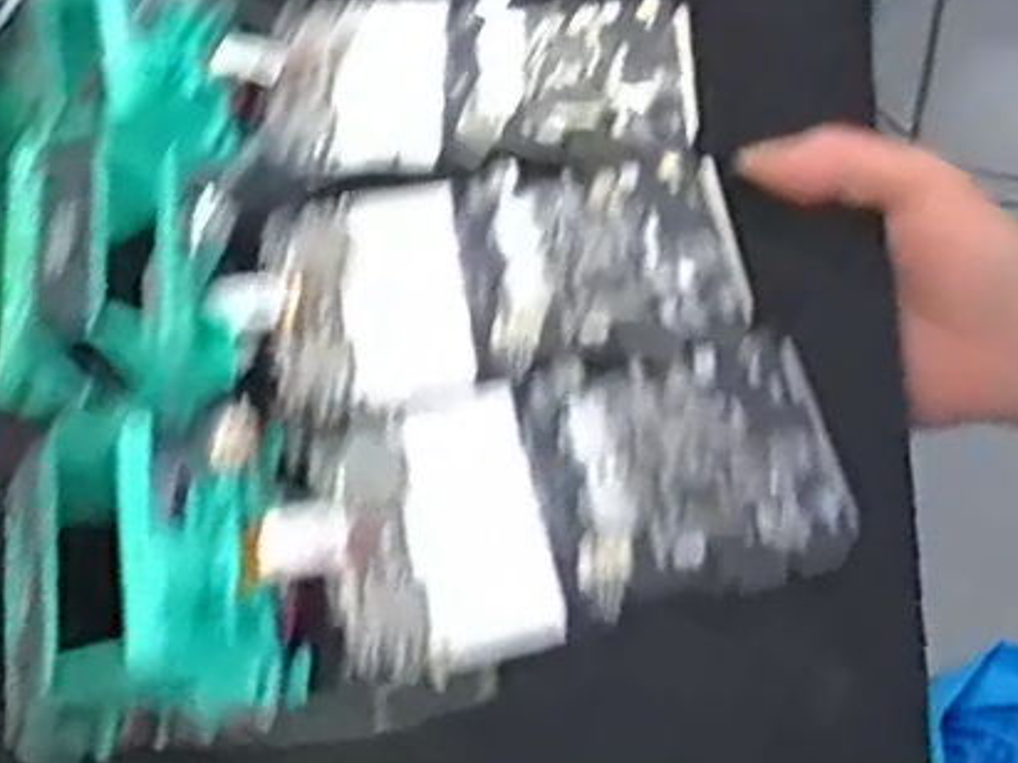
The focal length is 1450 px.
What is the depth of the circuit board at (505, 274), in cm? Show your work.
Edges: (266, 328), (732, 226)
Physical size ≈ 13.4 cm
Size in the image = √((732 - 266)² + (328 - 226)²) = 477 px
Depth = focal length × physical size / size in the image = 1450 × 13.4 / 477 = 40.7 cm
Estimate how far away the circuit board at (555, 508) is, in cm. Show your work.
Edges: (330, 587), (832, 445)
Physical size ≈ 13.2 cm
Size in the image = √((832 - 330)² + (587 - 445)²) = 522 px
Depth = focal length × physical size / size in the image = 1450 × 13.2 / 522 = 36.7 cm
